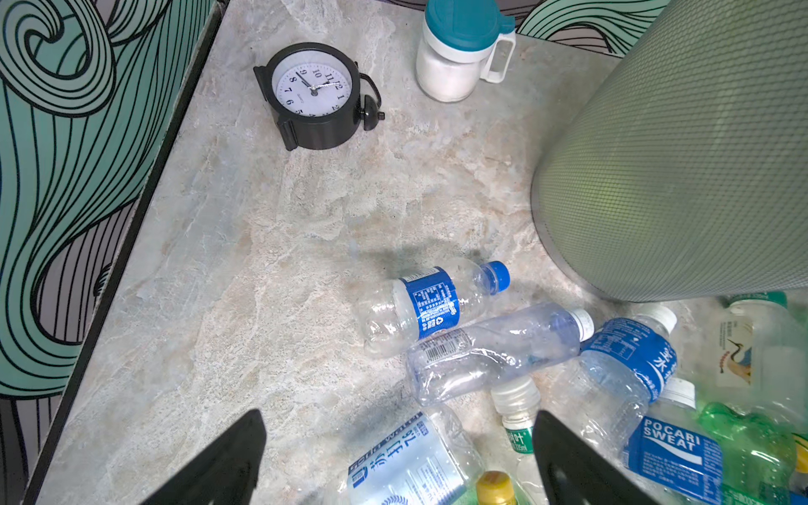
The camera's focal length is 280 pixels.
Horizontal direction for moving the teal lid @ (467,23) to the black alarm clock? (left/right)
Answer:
Left.
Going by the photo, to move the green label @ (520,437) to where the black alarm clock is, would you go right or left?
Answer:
Left.
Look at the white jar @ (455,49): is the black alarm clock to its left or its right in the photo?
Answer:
Left.
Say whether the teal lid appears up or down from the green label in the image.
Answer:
Up.
